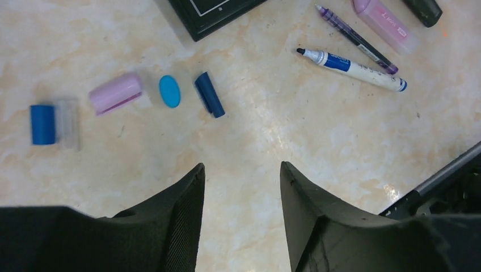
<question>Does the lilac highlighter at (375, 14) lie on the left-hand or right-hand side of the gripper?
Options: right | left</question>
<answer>right</answer>
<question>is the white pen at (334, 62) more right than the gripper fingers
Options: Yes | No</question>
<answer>Yes</answer>
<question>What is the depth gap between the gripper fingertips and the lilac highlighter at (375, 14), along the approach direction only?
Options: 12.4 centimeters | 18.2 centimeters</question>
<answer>18.2 centimeters</answer>
